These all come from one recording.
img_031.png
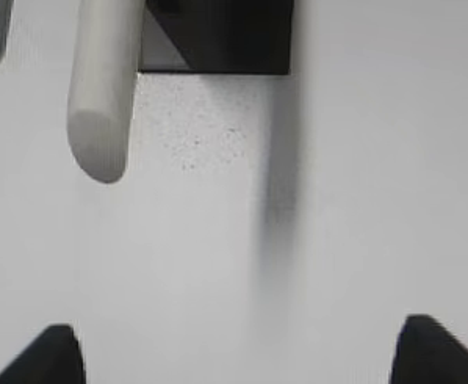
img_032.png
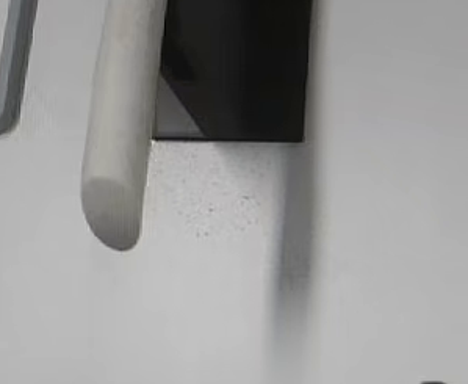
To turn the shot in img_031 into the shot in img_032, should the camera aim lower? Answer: no
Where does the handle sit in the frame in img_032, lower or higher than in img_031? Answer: lower
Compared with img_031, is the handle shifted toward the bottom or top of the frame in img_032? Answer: bottom
